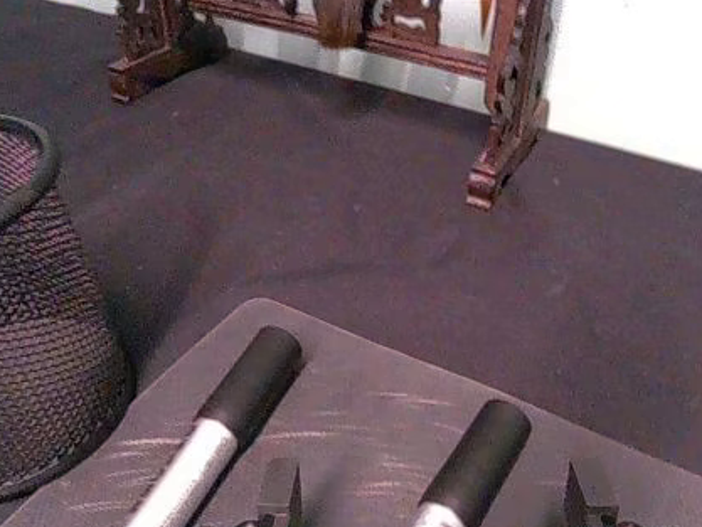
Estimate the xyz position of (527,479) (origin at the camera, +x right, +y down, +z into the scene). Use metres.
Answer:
(0.060, 0.073, 0.219)

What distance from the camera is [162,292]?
0.301 m

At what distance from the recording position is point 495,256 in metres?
0.312

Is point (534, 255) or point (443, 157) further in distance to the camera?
point (443, 157)

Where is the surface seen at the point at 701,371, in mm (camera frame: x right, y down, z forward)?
(139, 43, 252)

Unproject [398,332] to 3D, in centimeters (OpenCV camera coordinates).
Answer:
(2.0, 2.9, 27.5)

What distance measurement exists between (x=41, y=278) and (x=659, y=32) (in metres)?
0.320

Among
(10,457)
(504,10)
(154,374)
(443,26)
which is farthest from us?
(443,26)

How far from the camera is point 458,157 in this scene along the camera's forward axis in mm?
385

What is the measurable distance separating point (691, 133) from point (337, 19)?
20.8cm

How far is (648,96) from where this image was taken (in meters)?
0.365

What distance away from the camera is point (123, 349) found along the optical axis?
0.904ft

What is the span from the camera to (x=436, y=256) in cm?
31.4

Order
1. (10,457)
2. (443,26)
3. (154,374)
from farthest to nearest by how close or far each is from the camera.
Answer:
(443,26) → (154,374) → (10,457)

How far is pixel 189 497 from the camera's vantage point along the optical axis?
0.675 feet

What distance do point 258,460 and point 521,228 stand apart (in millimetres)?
177

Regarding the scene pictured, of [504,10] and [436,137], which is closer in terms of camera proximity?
[504,10]

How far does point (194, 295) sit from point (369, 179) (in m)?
0.122

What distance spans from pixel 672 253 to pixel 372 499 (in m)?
0.195

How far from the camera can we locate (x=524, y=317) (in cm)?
28.0

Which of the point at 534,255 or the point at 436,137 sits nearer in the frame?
the point at 534,255

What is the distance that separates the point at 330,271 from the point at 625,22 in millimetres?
213

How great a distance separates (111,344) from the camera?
24.5 centimetres
